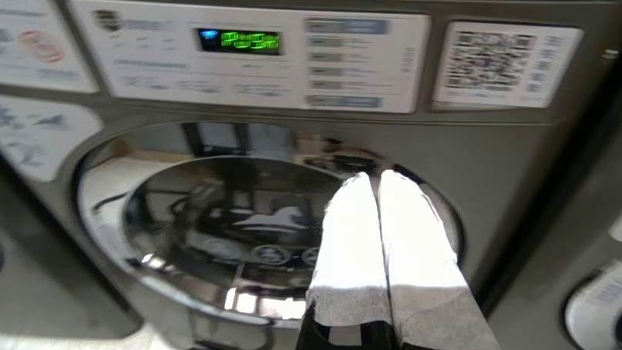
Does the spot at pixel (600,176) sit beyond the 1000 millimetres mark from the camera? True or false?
false
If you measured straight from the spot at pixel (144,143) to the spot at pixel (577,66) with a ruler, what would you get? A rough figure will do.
430 millimetres
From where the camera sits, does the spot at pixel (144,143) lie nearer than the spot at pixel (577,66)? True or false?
false
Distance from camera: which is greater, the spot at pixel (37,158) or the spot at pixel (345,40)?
the spot at pixel (37,158)
